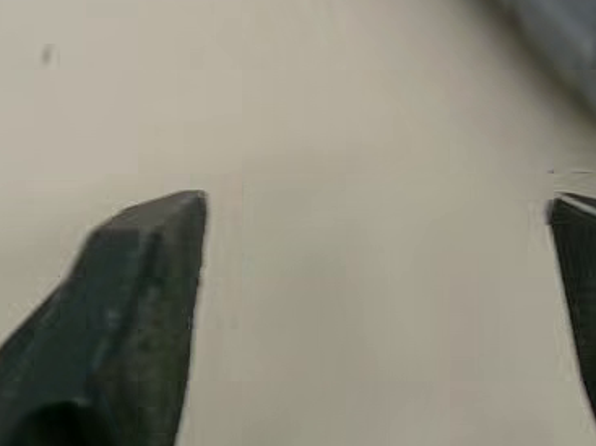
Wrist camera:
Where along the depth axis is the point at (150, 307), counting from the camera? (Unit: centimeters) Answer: 6.9 centimeters
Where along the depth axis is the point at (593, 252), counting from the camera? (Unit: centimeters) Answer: 8.1 centimeters
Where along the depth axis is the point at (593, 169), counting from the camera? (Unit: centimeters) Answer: 16.4 centimeters
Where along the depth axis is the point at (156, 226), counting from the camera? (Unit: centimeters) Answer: 7.5 centimeters
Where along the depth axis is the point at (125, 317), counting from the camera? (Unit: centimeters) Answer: 6.4 centimeters
